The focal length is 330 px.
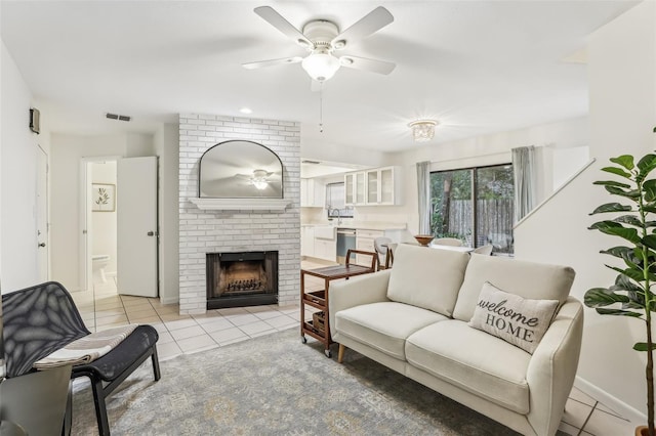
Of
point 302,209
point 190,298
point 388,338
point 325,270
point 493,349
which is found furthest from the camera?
point 302,209

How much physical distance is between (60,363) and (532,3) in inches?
133

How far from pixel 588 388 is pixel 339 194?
6408 mm

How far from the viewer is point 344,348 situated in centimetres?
276

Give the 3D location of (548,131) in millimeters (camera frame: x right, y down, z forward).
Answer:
(3036, -1190, 4484)

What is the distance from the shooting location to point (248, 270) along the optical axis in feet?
14.4

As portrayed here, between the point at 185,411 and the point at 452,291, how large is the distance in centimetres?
198

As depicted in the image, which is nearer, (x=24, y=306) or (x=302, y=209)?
(x=24, y=306)

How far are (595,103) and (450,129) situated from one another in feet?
8.67

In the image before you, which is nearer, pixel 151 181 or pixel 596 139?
pixel 596 139

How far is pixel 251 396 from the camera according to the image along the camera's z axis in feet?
7.17

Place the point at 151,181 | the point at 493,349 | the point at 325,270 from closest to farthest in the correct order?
the point at 493,349 → the point at 325,270 → the point at 151,181

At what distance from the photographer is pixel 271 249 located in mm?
4324

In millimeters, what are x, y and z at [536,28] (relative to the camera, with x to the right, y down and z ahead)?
(1372, -1251, 2146)

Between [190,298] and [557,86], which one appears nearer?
[557,86]

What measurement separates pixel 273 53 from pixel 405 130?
2.84m

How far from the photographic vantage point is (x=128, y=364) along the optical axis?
2.03 m

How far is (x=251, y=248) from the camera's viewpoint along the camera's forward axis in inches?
167

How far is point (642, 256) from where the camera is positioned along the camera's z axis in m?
1.56

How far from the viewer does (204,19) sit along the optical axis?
6.63 ft

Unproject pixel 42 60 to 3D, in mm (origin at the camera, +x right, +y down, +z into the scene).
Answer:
(-2230, -1229, 2549)

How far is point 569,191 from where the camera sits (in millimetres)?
2365

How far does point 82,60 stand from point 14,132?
2.57 feet
